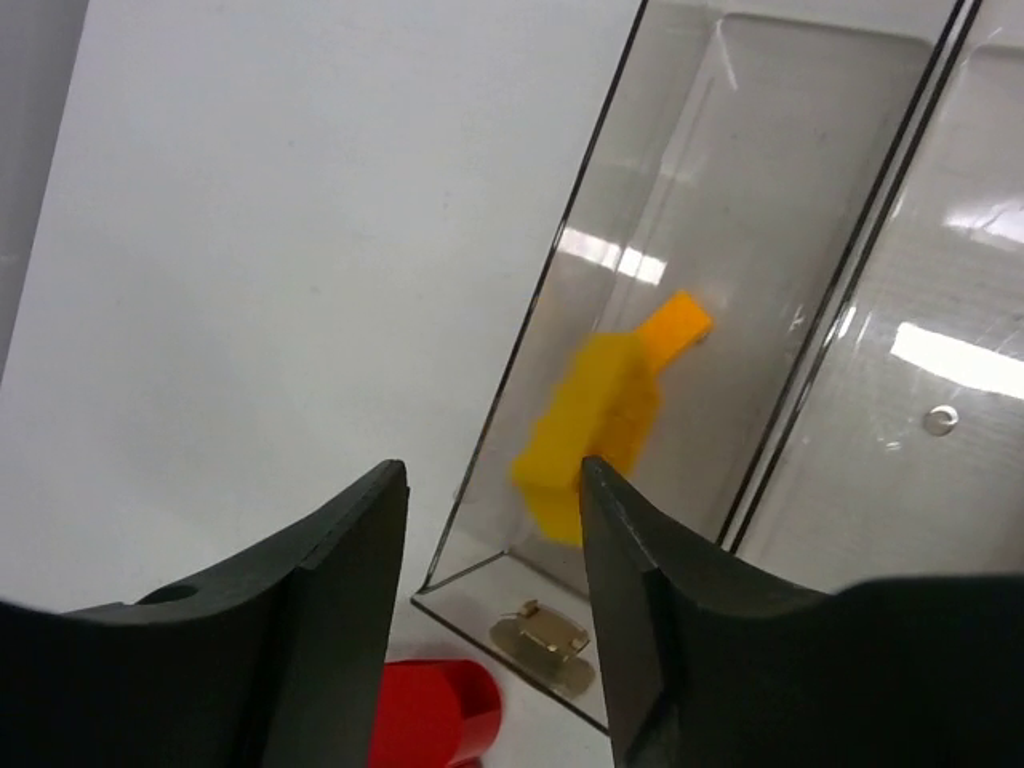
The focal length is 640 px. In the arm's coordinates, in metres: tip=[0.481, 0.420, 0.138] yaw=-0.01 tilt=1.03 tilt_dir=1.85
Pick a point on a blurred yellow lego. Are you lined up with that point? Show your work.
Blurred yellow lego: pixel (608, 424)
Going straight down, the gripper lands at: (617, 461)
Gap right in the image ≈ 0.011 m
Gap up in the image ≈ 0.012 m
Image right, in the arm's axes = (cos(yaw), sin(yaw)) = (cos(-0.01), sin(-0.01)) = (1.000, -0.010)
Image up, in the arm's axes = (-sin(yaw), cos(yaw)) = (0.010, 1.000)
Move = gap right · image right + gap up · image up = 0.011 · (1.000, -0.010) + 0.012 · (0.010, 1.000) = (0.011, 0.012) m
Target = tip + move = (0.481, 0.420) + (0.011, 0.012) = (0.492, 0.432) m
Length of the move = √(0.011² + 0.012²) = 0.016 m
Lined up (within 0.02 m)? 0.016 < 0.02, so yes
